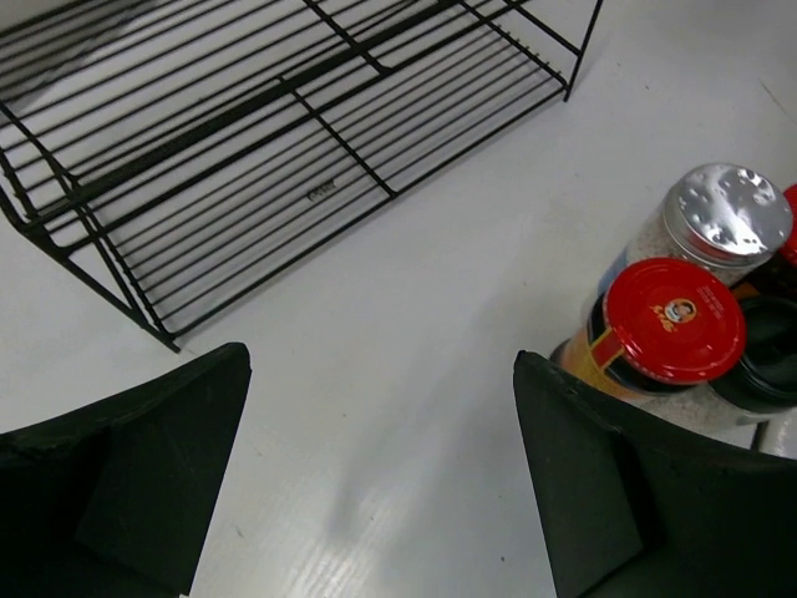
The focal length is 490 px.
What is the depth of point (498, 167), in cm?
44.1
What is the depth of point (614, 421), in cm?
8.9
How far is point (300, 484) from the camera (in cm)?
32.8
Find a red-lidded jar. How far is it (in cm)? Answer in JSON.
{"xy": [663, 333], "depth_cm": 23.1}
